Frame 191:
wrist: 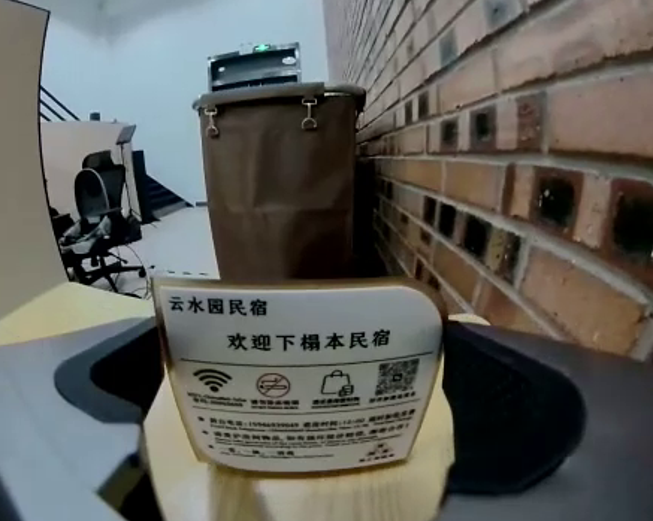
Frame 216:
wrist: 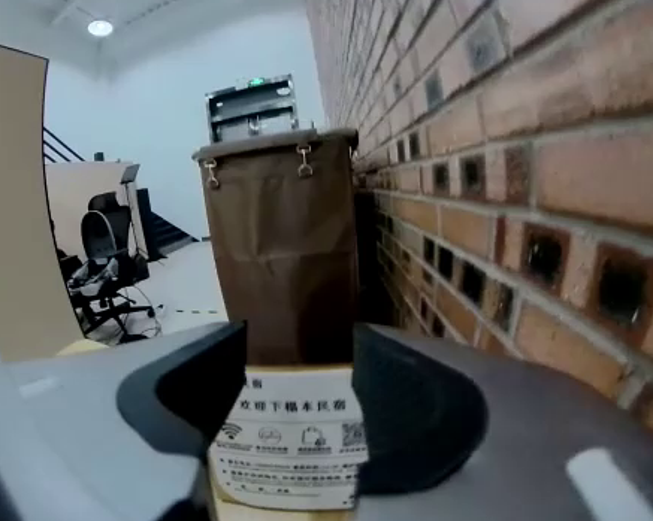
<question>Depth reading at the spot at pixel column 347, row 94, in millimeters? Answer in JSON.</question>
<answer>{"estimate_mm": 904}</answer>
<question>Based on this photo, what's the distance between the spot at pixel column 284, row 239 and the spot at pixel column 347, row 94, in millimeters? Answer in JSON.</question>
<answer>{"estimate_mm": 868}</answer>
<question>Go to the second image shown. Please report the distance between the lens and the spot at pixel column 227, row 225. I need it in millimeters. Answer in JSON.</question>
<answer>{"estimate_mm": 514}</answer>
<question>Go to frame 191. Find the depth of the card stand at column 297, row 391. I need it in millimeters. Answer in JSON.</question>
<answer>{"estimate_mm": 90}</answer>
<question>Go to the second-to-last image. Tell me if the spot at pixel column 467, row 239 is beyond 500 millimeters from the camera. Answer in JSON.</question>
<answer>{"estimate": false}</answer>
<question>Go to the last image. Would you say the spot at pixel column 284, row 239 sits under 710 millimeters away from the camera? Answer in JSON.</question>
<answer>{"estimate": true}</answer>
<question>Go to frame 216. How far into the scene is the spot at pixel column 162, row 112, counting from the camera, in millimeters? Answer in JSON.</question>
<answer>{"estimate_mm": 3567}</answer>
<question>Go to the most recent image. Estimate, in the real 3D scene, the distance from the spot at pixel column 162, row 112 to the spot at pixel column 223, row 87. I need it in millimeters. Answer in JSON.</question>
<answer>{"estimate_mm": 1623}</answer>
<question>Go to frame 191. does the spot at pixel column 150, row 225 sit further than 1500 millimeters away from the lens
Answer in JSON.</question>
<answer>{"estimate": true}</answer>
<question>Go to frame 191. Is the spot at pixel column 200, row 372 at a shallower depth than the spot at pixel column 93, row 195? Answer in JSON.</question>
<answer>{"estimate": true}</answer>
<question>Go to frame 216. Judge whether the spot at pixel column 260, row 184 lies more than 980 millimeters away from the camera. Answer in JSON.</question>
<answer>{"estimate": false}</answer>
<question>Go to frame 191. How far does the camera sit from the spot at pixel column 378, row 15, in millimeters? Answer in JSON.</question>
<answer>{"estimate_mm": 395}</answer>
